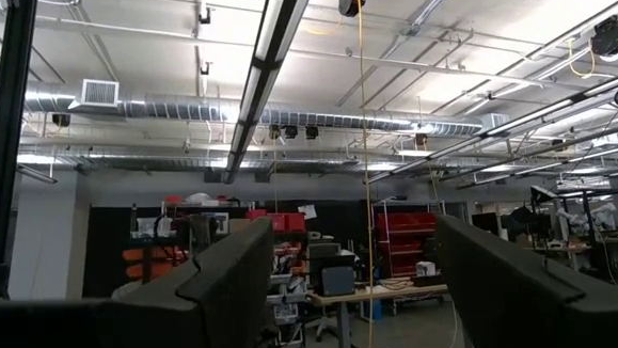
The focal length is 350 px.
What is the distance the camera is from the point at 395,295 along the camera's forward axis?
2371 millimetres

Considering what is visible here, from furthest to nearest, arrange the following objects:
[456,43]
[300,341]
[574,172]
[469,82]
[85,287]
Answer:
1. [574,172]
2. [85,287]
3. [469,82]
4. [456,43]
5. [300,341]

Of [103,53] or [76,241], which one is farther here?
[76,241]

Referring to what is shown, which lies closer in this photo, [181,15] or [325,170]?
[181,15]

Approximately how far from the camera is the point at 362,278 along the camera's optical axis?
2.784 m

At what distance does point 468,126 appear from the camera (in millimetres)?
4250

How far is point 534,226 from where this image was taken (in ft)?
16.016

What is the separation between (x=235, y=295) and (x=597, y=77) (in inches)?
192.57

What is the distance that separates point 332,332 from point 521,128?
3562 mm

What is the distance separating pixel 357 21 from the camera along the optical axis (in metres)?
2.800

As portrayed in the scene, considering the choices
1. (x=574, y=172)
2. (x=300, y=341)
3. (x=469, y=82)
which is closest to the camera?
(x=300, y=341)

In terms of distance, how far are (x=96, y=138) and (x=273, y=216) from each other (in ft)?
10.437

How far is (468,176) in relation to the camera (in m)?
5.344

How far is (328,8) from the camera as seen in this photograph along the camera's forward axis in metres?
2.652

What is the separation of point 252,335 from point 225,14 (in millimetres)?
2976

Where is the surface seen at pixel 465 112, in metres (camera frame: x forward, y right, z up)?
(4.416, 2.042, 0.797)

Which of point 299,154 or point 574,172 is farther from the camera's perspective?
point 574,172

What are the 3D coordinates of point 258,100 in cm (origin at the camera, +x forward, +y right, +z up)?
(276.6, -39.4, 58.2)

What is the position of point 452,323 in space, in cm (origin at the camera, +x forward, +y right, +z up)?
(396.9, 166.4, -174.0)

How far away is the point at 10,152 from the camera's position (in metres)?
0.656

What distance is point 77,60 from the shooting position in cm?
318.9

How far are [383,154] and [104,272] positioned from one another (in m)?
4.034

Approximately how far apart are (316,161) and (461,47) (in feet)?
7.799
